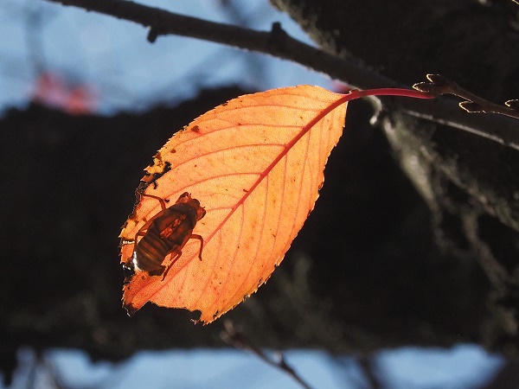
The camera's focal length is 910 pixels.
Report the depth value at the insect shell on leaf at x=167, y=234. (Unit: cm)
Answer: about 26.8 cm
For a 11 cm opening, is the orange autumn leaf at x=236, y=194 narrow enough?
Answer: yes
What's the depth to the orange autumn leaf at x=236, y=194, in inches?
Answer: about 10.6 in
